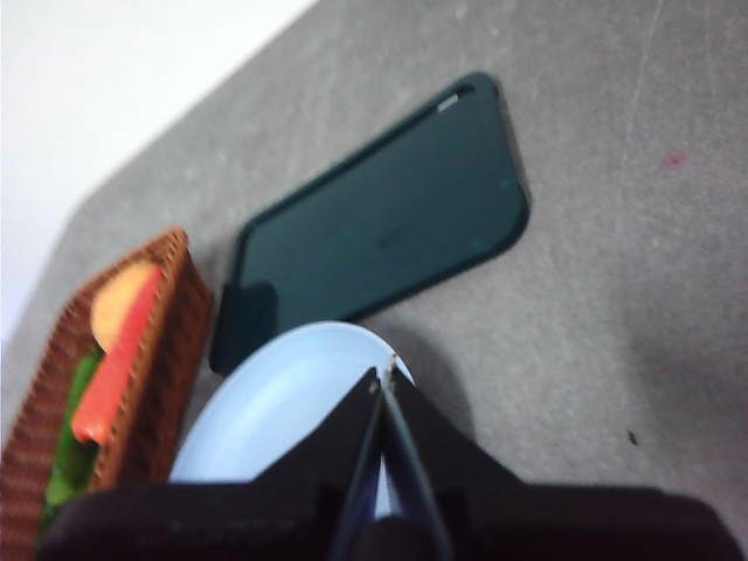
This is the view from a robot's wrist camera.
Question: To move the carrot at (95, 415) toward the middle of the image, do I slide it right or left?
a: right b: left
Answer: a: right

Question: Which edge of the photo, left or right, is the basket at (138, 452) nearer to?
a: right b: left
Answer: b: left

